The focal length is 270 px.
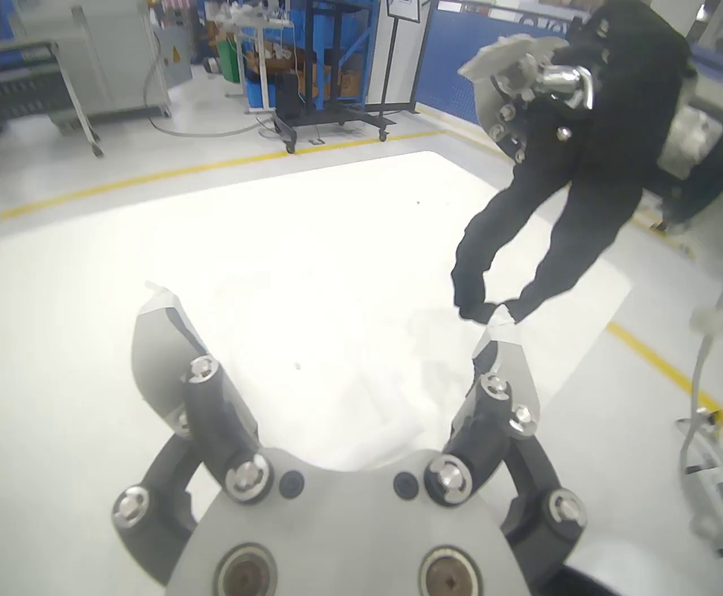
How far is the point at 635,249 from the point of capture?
1920 mm

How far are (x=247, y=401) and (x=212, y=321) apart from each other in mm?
109

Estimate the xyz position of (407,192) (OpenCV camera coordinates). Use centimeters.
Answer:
(12.5, -23.4, 59.8)

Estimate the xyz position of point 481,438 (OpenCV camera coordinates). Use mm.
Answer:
(35, 37, 70)

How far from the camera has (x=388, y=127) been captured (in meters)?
2.881

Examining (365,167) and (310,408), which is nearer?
(310,408)

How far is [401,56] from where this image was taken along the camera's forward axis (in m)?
2.816

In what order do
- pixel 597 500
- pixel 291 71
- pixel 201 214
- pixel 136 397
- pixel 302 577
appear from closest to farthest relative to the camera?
pixel 302 577 → pixel 136 397 → pixel 201 214 → pixel 597 500 → pixel 291 71

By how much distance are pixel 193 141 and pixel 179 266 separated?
2446 millimetres

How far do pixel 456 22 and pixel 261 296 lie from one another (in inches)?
145.42

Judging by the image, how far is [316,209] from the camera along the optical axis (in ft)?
1.655

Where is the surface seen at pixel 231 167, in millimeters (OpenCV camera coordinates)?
(-874, -955, 1942)

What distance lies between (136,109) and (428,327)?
351.1 centimetres

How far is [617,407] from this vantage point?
3.170ft

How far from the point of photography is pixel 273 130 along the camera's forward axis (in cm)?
252.0

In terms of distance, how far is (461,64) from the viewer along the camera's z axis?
2.623 meters

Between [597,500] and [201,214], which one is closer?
[201,214]

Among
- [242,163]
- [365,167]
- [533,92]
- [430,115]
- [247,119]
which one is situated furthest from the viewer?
[430,115]

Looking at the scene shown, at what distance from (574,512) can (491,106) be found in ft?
0.639

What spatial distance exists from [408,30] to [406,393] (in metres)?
3.775

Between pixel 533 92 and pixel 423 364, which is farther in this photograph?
pixel 423 364

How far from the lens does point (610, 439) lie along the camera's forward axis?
2.855 ft

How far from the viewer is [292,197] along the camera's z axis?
1.705 feet
